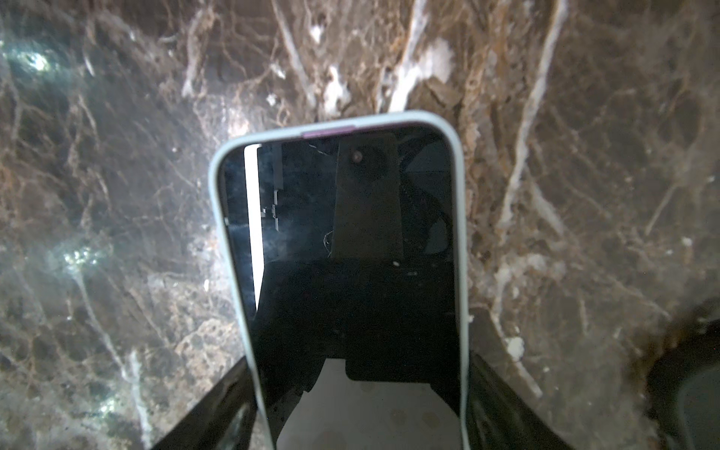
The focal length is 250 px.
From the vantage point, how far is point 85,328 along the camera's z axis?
9.5 centimetres

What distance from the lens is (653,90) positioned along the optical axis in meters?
0.08

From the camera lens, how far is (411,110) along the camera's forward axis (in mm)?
80

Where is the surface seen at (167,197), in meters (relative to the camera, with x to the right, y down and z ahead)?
(-0.065, -0.008, 0.085)

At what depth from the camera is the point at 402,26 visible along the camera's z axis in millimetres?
76

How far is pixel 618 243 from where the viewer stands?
3.46 inches

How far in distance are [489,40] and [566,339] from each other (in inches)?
4.03

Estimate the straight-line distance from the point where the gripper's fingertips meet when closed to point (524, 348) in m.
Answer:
0.06

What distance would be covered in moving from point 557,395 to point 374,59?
13.5 centimetres

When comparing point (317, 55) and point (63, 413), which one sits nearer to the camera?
point (317, 55)

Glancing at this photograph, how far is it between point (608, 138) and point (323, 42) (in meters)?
0.10

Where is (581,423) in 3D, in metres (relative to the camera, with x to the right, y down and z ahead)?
(0.090, 0.076, 0.102)

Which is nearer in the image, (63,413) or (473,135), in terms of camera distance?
(473,135)

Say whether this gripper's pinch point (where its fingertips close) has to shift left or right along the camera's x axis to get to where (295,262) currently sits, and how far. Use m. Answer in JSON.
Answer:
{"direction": "left", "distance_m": 0.019}

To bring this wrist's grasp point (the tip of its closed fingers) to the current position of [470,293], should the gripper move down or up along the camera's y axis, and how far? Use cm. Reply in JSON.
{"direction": "up", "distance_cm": 2.7}

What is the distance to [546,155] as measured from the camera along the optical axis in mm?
82

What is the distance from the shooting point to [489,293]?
0.300 feet

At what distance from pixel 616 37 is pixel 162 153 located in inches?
5.76

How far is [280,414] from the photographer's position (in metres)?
0.09

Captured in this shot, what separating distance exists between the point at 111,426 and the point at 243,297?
0.09 m

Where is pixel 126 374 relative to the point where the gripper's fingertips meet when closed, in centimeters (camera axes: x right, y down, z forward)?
(-9.0, 0.5, 0.4)

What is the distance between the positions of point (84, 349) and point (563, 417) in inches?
7.47

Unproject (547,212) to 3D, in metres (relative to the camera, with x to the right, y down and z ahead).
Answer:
(0.064, -0.003, 0.086)

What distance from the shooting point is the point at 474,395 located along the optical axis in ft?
0.26
